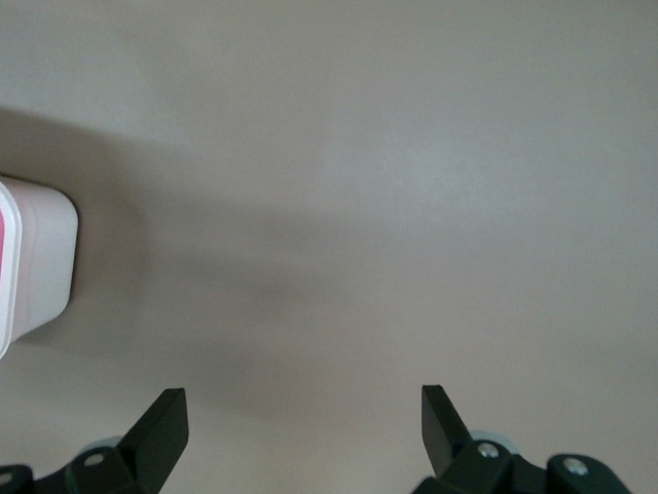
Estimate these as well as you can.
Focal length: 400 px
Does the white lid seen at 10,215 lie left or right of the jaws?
left
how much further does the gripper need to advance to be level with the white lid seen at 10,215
approx. 0.274 meters
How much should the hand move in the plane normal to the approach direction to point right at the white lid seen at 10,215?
0.333 meters to the left; 0.065 meters up
